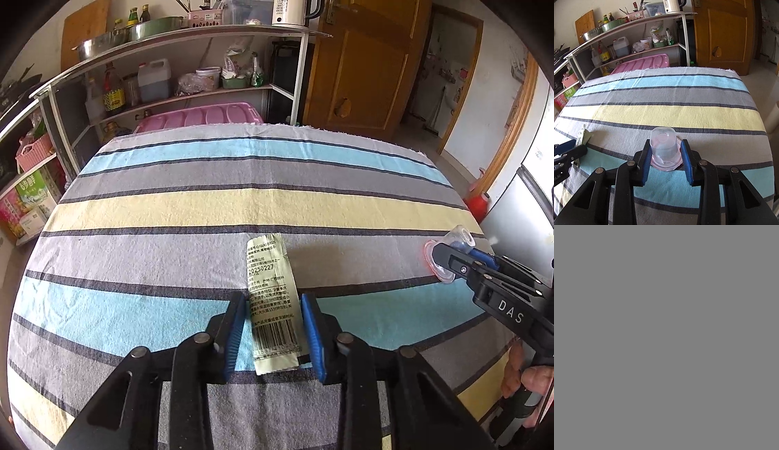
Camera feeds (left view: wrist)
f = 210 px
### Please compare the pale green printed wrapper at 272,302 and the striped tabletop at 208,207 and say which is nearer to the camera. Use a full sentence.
Of the pale green printed wrapper at 272,302 and the striped tabletop at 208,207, the camera is closer to the pale green printed wrapper.

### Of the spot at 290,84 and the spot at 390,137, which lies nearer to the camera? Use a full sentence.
Of the spot at 290,84 and the spot at 390,137, the lower depth value goes to the spot at 290,84.

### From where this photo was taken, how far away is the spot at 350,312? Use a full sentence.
From the lens, the spot at 350,312 is about 0.127 m away.

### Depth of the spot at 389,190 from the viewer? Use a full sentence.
The spot at 389,190 lies at roughly 0.213 m from the camera.

